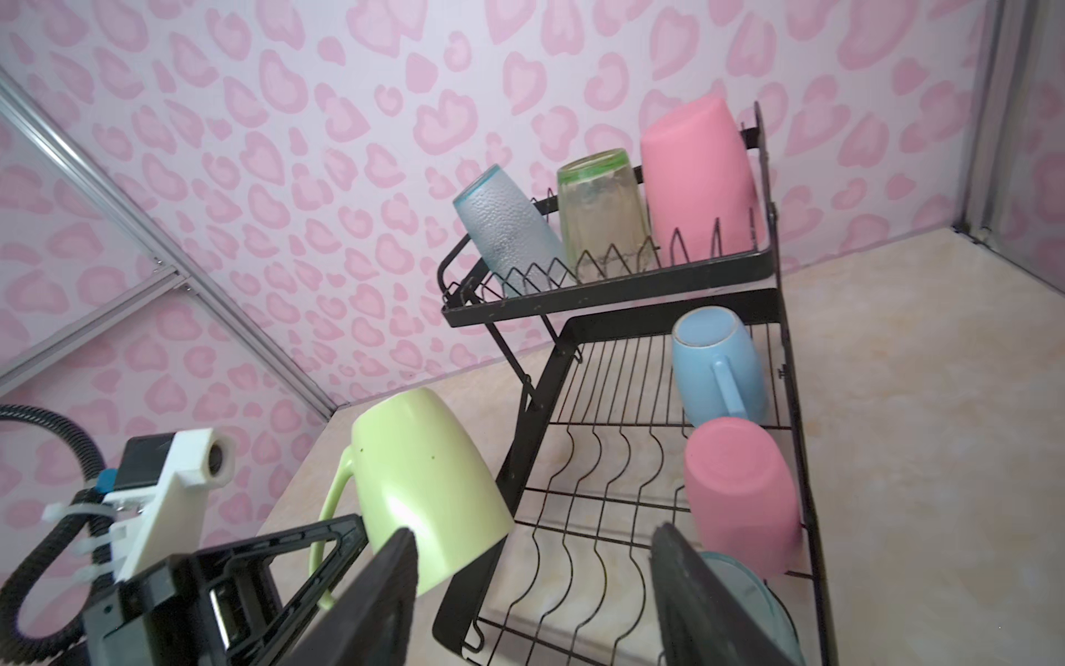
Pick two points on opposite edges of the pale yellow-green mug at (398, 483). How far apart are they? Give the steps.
True size ≈ 10.4 cm
Opposite edges: (354, 422), (460, 568)
Apparent size = √((460 − 354)² + (568 − 422)²) = 180 px
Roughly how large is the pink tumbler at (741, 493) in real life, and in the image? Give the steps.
True size ≈ 11.8 cm
Opposite edges: (721, 418), (765, 578)
Apparent size = √((765 − 721)² + (578 − 418)²) = 166 px
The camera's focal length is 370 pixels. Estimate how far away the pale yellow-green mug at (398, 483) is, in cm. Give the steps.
Distance from the camera = focal length × true size ÷ apparent size = 370 × 10.4 ÷ 180 = 21.4 cm
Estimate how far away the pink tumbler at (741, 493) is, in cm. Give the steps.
Distance from the camera = focal length × true size ÷ apparent size = 370 × 11.8 ÷ 166 = 26.3 cm
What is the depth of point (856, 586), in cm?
27.9
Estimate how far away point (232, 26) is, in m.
0.497
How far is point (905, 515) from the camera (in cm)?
29.5
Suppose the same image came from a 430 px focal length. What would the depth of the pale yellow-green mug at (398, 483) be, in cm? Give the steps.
Distance from the camera = focal length × true size ÷ apparent size = 430 × 10.4 ÷ 180 = 24.8 cm
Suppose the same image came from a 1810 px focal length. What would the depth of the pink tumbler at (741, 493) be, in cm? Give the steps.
Distance from the camera = focal length × true size ÷ apparent size = 1810 × 11.8 ÷ 166 = 128.7 cm
